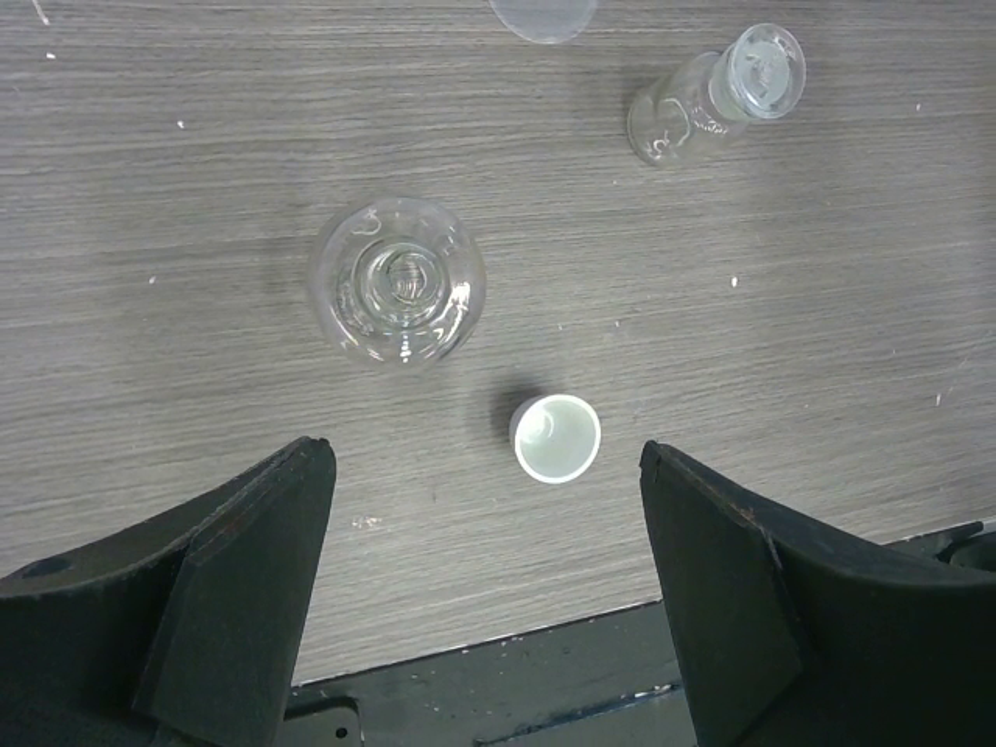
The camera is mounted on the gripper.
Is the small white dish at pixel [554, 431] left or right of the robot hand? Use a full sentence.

For alignment with the small white dish, the direction of travel is right.

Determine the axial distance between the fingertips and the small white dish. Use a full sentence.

Only counting the approach direction, the small white dish is forward of the fingertip plane by 100 mm.

